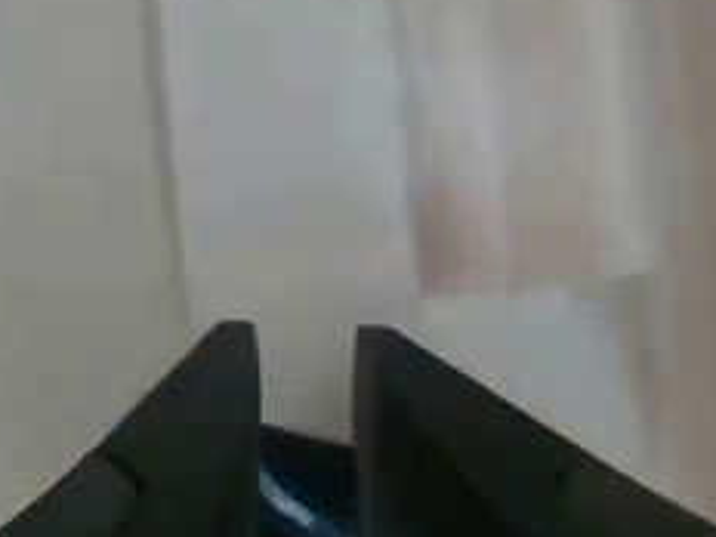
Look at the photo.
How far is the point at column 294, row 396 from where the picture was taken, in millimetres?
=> Somewhere near 190 mm.
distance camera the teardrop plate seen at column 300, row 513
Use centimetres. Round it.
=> I'd estimate 18 cm.
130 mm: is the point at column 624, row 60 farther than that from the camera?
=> Yes.
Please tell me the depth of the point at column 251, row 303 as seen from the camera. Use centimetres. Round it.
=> The depth is 19 cm.
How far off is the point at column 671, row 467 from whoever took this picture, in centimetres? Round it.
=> Close to 20 cm.
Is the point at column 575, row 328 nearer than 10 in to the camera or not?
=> Yes.
